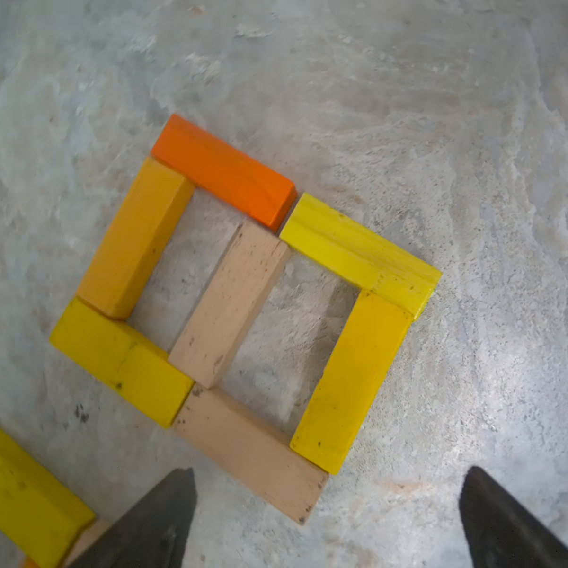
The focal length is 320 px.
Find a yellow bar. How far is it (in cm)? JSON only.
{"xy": [99, 341], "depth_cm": 18.4}
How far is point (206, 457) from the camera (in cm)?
18.4
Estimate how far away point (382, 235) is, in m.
0.188
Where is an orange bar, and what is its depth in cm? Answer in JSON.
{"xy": [244, 182], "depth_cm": 18.4}
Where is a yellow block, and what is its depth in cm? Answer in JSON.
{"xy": [376, 326], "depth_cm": 16.8}
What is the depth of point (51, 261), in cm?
20.2
